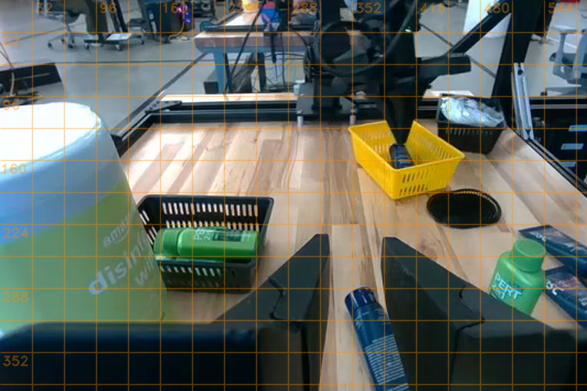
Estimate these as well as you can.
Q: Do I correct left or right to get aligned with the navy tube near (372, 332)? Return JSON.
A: {"value": "right"}
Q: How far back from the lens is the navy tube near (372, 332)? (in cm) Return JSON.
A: {"value_cm": 30.0}
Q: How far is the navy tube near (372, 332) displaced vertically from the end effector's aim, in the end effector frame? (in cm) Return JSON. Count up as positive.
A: {"up_cm": -15.6}
